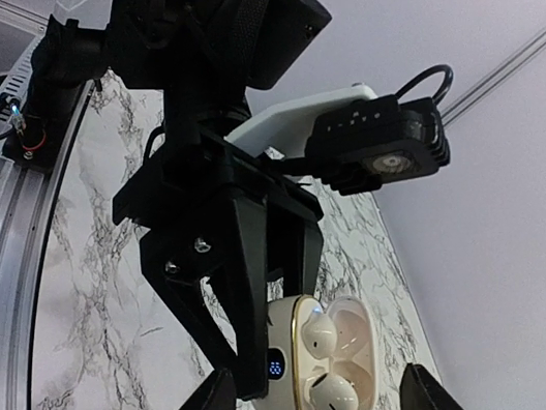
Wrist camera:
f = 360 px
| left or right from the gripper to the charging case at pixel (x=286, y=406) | left |
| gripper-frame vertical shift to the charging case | down 2.8 cm |
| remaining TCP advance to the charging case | 1.0 cm |
